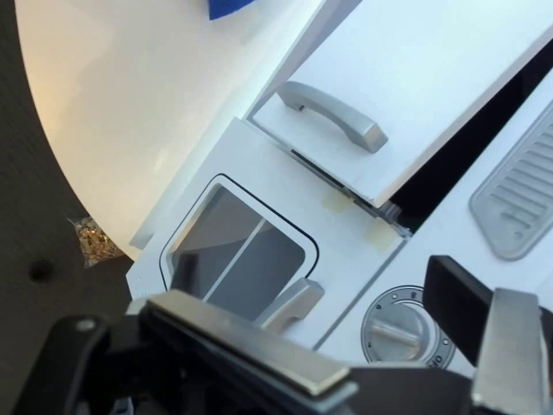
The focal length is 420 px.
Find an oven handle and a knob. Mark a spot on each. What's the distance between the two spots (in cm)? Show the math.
Oven handle: pixel (290, 306), depth ≈ 30.5 cm
Knob: pixel (397, 331), depth ≈ 25.2 cm
Offset in the image plane ≈ 5.6 cm
Depth offset = 30.5 - 25.2 = 5.3 cm
Straight-line distance = √(offset in the image plane² + depth offset²) = √(5.6² + 5.3²) = 7.7 cm
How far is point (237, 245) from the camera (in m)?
0.443
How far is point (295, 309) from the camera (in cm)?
30.7
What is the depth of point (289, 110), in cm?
35.7
